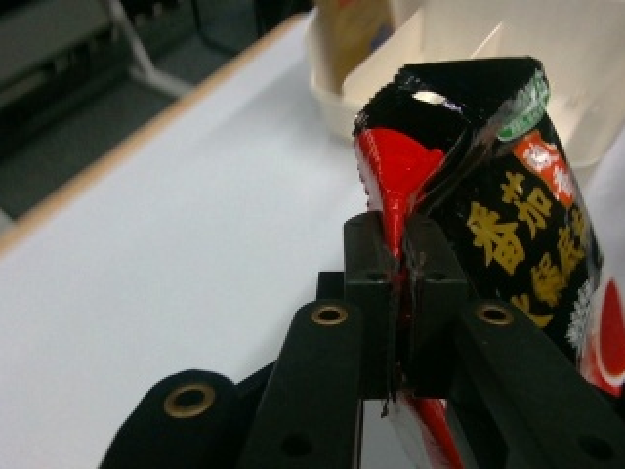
> depth from camera for the packet near x=508, y=208
(Unit: cm)
12.9 cm
> The surface at x=395, y=284 nearer to the lens than the white divided tray near x=561, y=59? Answer yes or no.
Yes
> What's the camera depth reading for the surface at x=428, y=385 in cm?
8.0 cm
